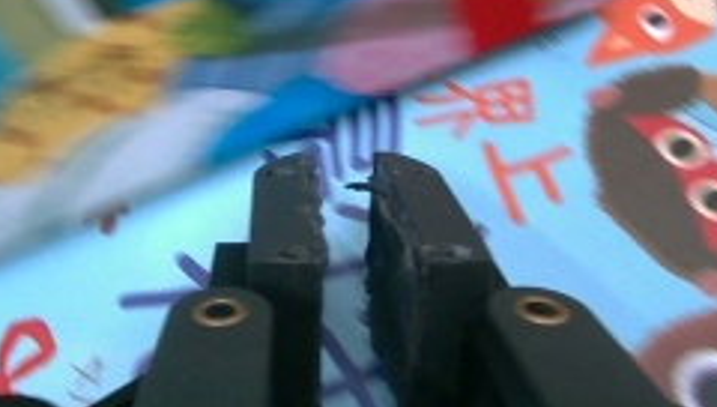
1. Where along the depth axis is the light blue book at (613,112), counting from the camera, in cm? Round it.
~12 cm.
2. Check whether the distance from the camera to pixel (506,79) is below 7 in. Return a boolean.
True
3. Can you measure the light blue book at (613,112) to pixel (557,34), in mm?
~21 mm.
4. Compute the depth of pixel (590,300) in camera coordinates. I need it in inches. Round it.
~4 in.
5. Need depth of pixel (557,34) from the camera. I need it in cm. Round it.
~13 cm.
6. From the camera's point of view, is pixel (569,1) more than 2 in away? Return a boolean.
True
